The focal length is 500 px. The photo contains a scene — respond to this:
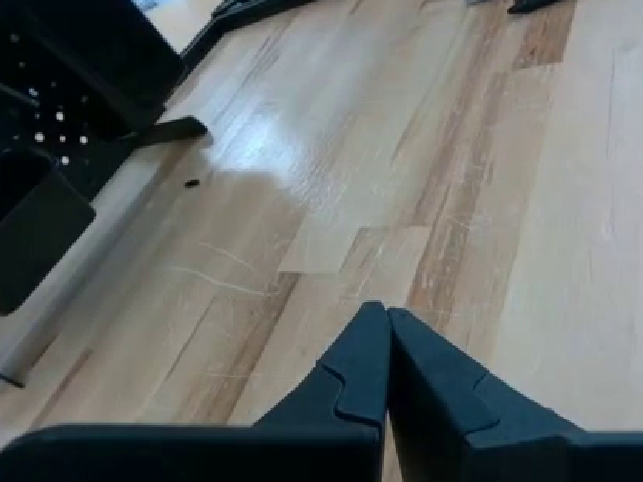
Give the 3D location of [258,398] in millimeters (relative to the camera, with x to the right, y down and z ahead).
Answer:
(-29, 73, 233)

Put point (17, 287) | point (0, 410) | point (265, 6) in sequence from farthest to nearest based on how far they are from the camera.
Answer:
point (265, 6) > point (0, 410) > point (17, 287)

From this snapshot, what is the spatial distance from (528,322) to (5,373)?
14.29 inches

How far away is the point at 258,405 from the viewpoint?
0.230 metres

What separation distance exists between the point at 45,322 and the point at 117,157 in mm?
165

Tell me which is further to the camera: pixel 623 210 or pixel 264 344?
pixel 264 344

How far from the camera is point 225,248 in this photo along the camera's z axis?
330 mm

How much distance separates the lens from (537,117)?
0.262m

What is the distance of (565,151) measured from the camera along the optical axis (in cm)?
23.7

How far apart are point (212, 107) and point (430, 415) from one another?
1.616 ft

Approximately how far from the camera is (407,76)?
1.174 feet

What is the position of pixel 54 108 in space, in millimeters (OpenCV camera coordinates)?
(-221, -110, 420)

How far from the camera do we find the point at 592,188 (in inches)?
8.44

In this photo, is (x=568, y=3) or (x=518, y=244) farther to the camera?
(x=568, y=3)

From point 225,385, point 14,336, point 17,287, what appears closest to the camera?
point 225,385

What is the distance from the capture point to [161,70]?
0.411m

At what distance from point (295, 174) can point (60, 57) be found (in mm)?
186

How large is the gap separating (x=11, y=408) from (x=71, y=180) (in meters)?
0.192

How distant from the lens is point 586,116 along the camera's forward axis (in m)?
0.245

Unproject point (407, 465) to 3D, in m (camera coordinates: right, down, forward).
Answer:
(0.014, 0.037, 0.081)

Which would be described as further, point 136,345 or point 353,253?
point 136,345

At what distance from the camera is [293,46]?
1.680 feet

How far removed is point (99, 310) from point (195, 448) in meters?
0.359
